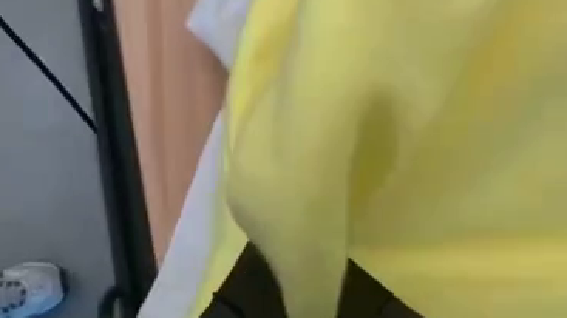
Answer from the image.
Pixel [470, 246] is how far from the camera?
6.5 in

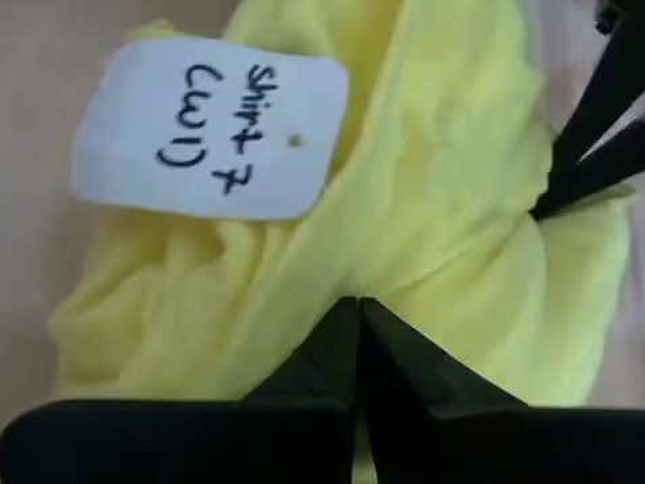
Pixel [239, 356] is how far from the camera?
3.6 in

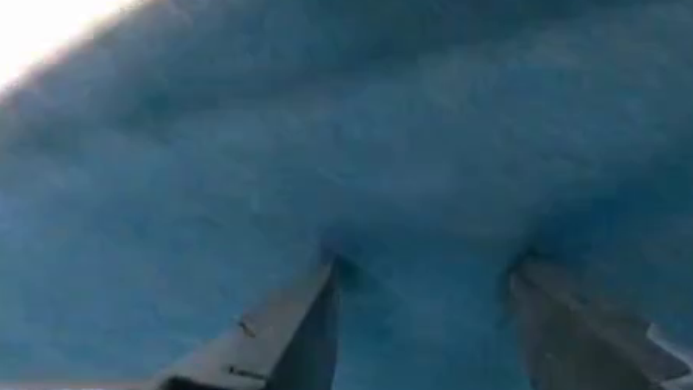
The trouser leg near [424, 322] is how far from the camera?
4.5 in

